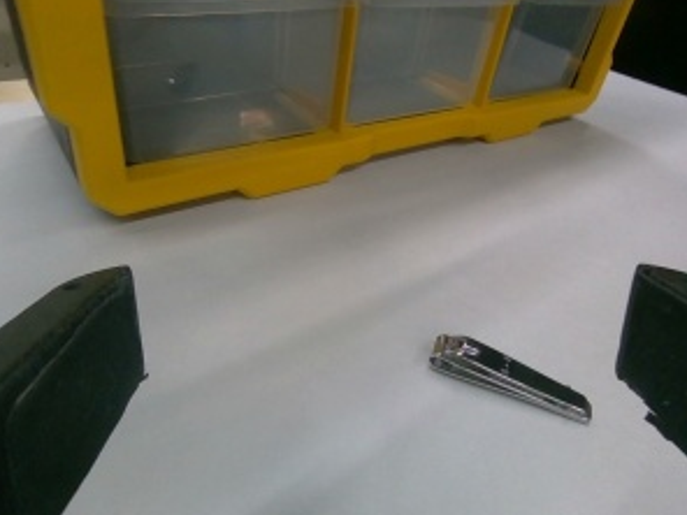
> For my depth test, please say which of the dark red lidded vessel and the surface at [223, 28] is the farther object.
No dark red lidded vessel in view, so I can't say.
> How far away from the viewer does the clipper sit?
7 inches
